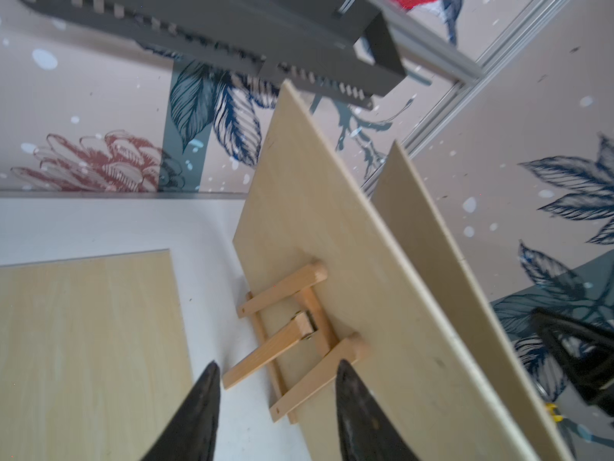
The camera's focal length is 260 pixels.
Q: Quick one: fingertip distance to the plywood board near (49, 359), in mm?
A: approx 366 mm
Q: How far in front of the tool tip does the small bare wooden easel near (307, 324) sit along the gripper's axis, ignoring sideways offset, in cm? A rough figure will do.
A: I'd say 12 cm.
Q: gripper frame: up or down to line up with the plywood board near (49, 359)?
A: For pointing at the plywood board near (49, 359), the required vertical shift in the gripper's own frame is down.
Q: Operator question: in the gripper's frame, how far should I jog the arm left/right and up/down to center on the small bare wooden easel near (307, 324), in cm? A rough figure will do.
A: It's 3 cm to the right and 10 cm down in the gripper's frame.
